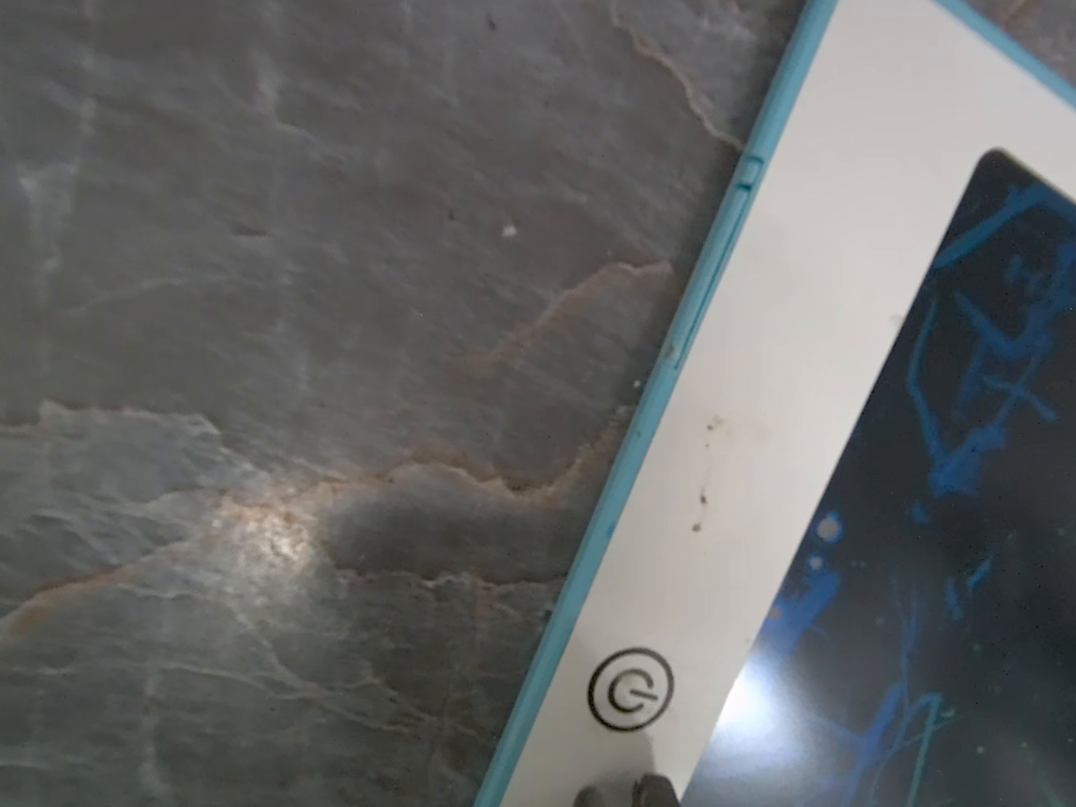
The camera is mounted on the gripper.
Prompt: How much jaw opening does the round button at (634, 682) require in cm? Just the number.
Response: 1.2

